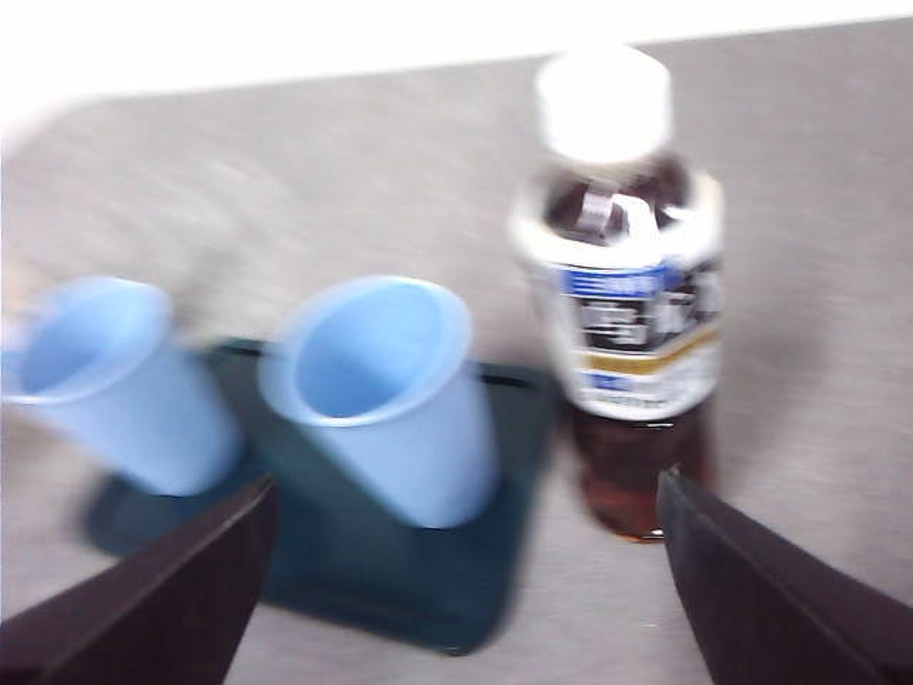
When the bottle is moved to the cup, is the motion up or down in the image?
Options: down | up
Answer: down
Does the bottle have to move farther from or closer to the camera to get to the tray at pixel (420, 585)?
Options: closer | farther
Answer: farther
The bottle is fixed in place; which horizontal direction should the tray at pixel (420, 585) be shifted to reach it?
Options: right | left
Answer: right
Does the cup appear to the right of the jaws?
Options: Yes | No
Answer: No
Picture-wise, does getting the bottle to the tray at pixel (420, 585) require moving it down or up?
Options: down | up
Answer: down
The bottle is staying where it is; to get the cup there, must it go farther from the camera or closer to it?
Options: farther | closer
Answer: closer
